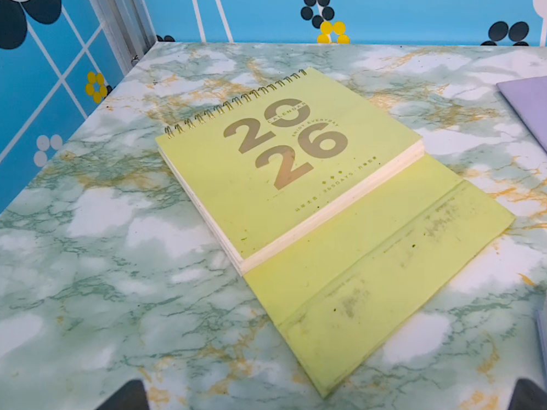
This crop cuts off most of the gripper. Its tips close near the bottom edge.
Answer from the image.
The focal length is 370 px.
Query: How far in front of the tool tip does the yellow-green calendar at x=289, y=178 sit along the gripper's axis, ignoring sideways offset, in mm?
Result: Around 170 millimetres
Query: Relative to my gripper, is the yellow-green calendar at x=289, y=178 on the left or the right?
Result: Left
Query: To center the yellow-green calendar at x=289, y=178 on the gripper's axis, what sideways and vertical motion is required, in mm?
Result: Left: 21 millimetres / down: 20 millimetres
